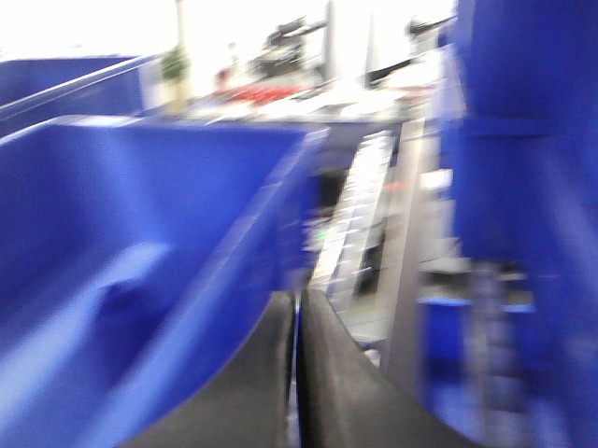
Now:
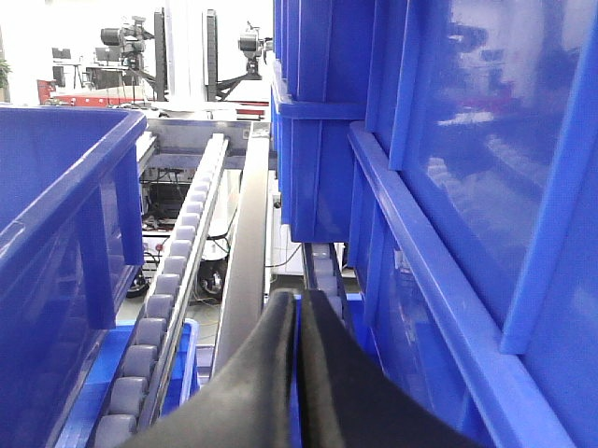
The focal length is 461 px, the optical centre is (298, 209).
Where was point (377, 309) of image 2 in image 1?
[560, 346]
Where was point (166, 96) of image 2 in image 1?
[330, 86]
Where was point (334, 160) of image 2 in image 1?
[514, 175]
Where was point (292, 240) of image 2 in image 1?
[460, 253]
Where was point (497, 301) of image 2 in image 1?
out of view
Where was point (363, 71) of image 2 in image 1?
[558, 81]
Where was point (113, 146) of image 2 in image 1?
[300, 166]
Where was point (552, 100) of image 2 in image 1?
out of view
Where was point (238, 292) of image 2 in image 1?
[405, 306]
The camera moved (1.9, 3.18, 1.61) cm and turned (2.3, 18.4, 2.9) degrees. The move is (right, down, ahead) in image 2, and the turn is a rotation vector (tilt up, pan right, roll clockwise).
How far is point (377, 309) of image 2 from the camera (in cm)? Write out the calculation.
In image 1: (560, 346)
Lens distortion: small
Corrected for the turn = (560, 346) rotated by (-2.3, -18.4, -2.9) degrees = (397, 341)
Parallax in y = 341 − 309 = 32 px
Pixels from centre = 341 − 209 = 132 px
Depth = (focal length × move down − pixels from centre × move ahead) / parallax = (461 × 3.18 − 132 × 1.61) / 32 = (1465.98 − 212.52) / 32 = 1253.46 / 32 = 39.2 cm
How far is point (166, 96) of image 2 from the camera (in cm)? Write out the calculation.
In image 1: (330, 86)
Lens distortion: small
Corrected for the turn = (330, 86) rotated by (-2.3, -18.4, -2.9) degrees = (174, 105)
Parallax in y = 105 − 96 = 9 px, too small to triangulate
Depth by eye ≈ 217.4 cm
